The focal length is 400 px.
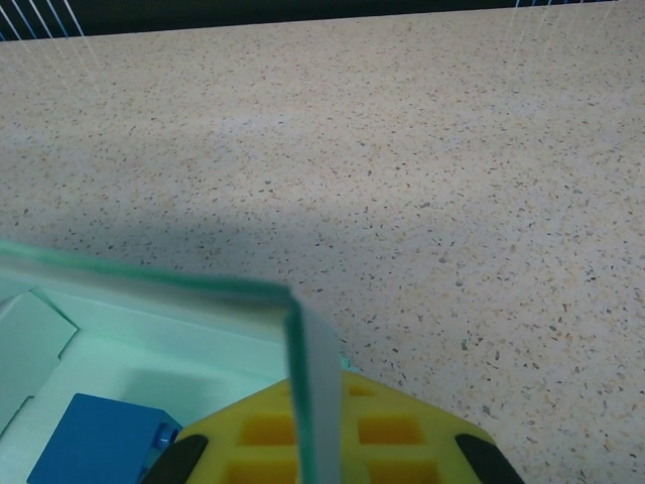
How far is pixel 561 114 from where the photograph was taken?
30.9 centimetres

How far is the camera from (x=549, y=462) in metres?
0.166

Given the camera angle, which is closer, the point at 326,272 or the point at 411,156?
the point at 326,272

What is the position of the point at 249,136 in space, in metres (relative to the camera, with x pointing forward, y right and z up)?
(0.311, -0.059, 0.086)

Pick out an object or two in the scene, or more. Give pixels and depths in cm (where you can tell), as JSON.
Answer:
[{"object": "upright wall", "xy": [307, 373]}, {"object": "cube", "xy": [96, 439], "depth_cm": 14.8}]

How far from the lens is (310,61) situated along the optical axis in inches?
14.91

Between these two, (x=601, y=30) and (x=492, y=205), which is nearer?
(x=492, y=205)

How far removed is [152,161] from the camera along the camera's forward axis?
29.9 centimetres

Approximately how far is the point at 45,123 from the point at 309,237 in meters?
0.269

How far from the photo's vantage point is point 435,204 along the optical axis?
25.8 centimetres

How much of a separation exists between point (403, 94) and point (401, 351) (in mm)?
231

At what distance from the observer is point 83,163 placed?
0.301 m

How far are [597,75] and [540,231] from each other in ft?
0.660

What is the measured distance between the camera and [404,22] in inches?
16.45

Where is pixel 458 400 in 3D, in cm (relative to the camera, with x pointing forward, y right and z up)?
(18.3, 6.2, -7.2)

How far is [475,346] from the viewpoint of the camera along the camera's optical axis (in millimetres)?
198

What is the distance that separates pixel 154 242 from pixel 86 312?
70 millimetres

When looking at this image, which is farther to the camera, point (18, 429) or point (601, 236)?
point (601, 236)
